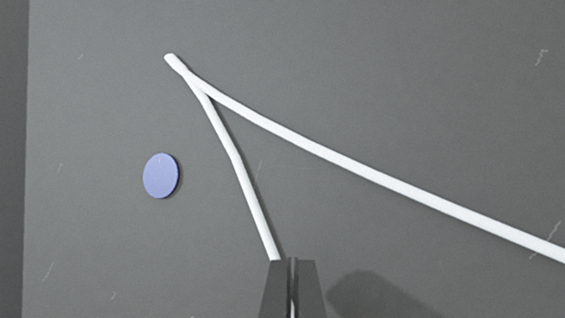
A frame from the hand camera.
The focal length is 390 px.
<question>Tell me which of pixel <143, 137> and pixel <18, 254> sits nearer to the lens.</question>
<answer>Pixel <143, 137>.</answer>
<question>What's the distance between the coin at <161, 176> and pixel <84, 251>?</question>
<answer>6.1 cm.</answer>
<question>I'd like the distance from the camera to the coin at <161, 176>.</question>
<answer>17.7 cm.</answer>
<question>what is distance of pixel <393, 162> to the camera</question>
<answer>13.5 cm.</answer>
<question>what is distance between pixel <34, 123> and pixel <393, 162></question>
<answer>20.4 cm.</answer>
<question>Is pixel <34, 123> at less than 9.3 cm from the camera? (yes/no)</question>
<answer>No.</answer>
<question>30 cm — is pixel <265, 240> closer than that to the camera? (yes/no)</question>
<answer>Yes.</answer>
